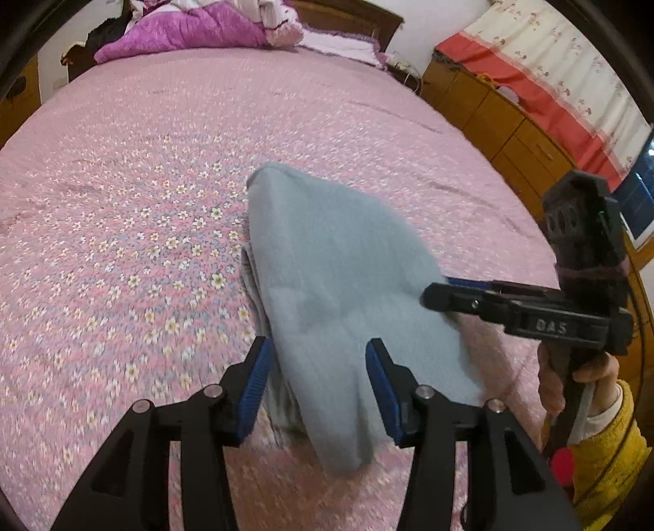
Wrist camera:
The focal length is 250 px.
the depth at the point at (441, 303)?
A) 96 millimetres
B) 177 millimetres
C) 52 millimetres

B

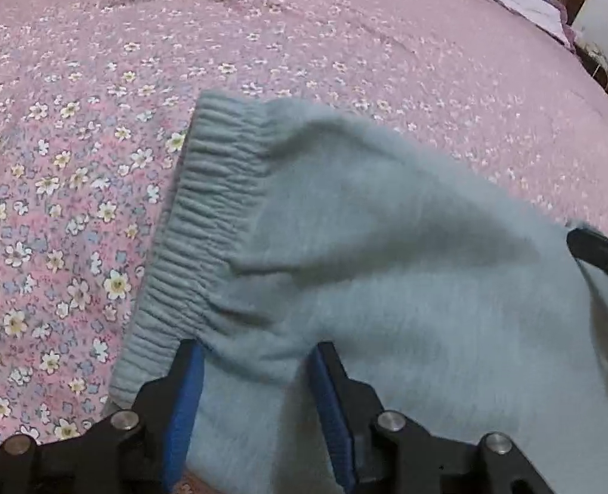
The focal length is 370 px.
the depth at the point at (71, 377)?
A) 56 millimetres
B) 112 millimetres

B

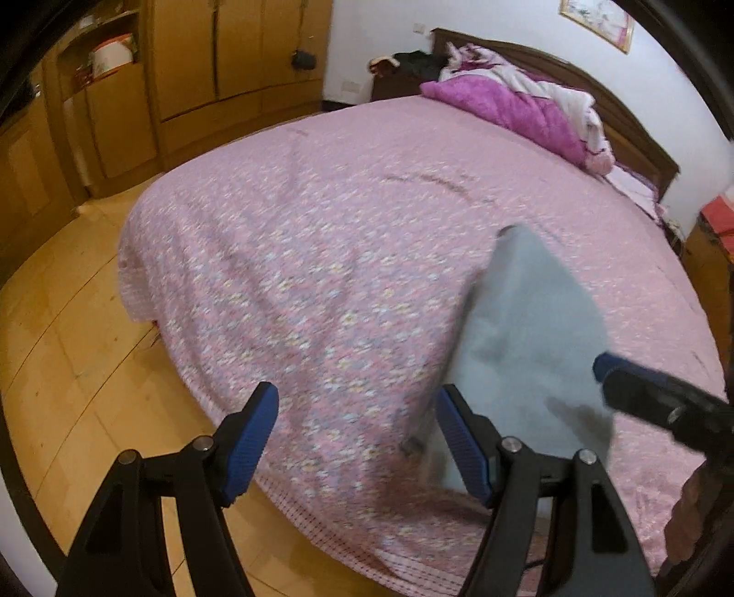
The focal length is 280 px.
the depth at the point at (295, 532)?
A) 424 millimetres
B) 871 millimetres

A

